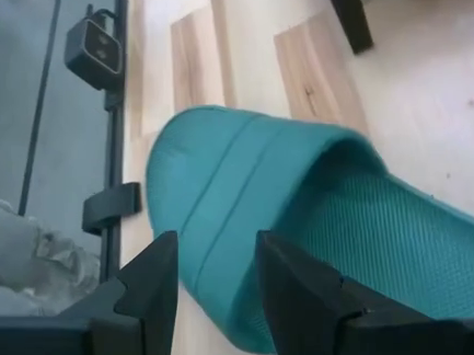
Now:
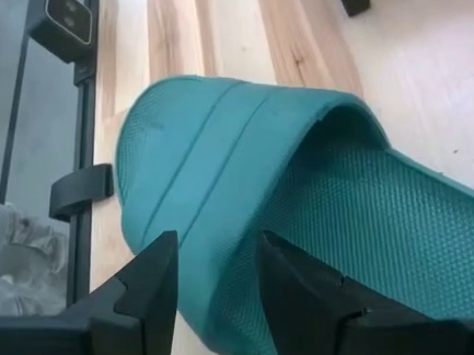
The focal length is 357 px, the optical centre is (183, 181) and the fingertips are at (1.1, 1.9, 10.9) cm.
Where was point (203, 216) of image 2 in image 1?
[226, 230]
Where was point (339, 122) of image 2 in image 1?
[343, 152]
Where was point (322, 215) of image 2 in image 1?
[329, 230]
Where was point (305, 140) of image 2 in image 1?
[314, 167]
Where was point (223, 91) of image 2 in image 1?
[244, 122]
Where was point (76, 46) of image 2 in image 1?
[106, 75]
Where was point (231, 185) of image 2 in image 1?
[251, 205]
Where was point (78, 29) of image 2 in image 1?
[109, 60]
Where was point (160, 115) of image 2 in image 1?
[187, 140]
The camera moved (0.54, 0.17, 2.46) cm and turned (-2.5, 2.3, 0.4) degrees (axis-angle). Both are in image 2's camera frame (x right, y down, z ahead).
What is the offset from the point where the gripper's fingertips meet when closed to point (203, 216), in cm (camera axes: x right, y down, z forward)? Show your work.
In image 1: (226, 230)
Lens distortion: small
Without the rotation = (226, 230) rotated by (2.5, -2.3, -0.4) degrees = (212, 214)
Parallax in x = 212 - 203 = 9 px, too small to triangulate
Depth by eye ≈ 12.5 cm
Right of the camera = (x - centre x) × depth / focal length = (203 - 183) × 12.5 / 357 = 0.7 cm
Down from the camera = (y - centre y) × depth / focal length = (216 - 181) × 12.5 / 357 = 1.2 cm
Offset = (right, down, depth) - fingertips = (0.7, 1.2, 12.5) - (1.1, 1.9, 10.9) = (-0.4, -0.7, 1.6) cm
Between the fingers? no
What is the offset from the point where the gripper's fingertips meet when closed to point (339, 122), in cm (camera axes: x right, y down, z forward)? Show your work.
In image 1: (343, 152)
Lens distortion: small
Without the rotation = (343, 152) rotated by (2.5, -2.3, -0.4) degrees = (327, 136)
Parallax in y = 136 - 122 = 14 px
Pixels from centre = 136 - 181 = -45 px
Depth = (focal length × move down - pixels from centre × move ahead) / parallax = (357 × 0.17 - (-45) × 2.46) / 14 = (60.69 - (-110.7)) / 14 = 171.39 / 14 = 12.2 cm
Right of the camera = (x - centre x) × depth / focal length = (339 - 183) × 12.2 / 357 = 5.3 cm
Down from the camera = (y - centre y) × depth / focal length = (122 - 181) × 12.2 / 357 = -2.0 cm
Offset = (right, down, depth) - fingertips = (5.3, -2.0, 12.2) - (1.1, 1.9, 10.9) = (4.2, -3.9, 1.3) cm
Between the fingers? no
